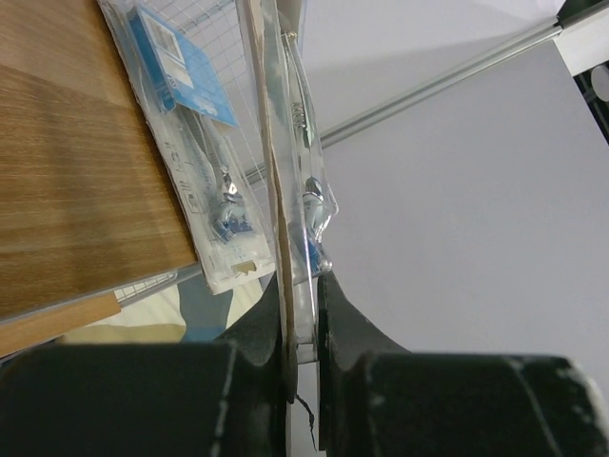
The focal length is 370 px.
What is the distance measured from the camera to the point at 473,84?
2.596 ft

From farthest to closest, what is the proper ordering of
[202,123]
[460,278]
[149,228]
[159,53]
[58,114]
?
[460,278], [202,123], [159,53], [149,228], [58,114]

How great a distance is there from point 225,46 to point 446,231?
63.8 centimetres

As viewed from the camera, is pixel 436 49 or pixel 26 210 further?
pixel 436 49

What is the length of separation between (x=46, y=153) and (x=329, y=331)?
5.26 inches

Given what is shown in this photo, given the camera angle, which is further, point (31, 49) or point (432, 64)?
point (432, 64)

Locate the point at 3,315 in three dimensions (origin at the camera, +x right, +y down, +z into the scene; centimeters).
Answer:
(-9.0, 2.5, 10.8)

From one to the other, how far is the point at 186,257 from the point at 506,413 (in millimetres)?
192

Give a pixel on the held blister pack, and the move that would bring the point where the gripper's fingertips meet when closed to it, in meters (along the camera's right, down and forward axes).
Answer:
[288,124], offset (-0.003, -0.044, -0.059)

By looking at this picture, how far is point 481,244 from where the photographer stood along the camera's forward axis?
0.789m

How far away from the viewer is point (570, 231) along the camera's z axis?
0.744 meters

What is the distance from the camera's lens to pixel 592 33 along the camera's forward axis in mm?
1253

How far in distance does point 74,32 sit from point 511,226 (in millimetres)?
802

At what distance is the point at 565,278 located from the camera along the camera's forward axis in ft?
2.446

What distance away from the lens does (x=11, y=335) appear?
25.7 centimetres

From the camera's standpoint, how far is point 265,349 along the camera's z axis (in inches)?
2.85

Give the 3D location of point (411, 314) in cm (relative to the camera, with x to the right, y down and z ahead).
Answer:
(22.5, 18.8, 82.5)

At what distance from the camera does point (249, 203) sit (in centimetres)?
28.4
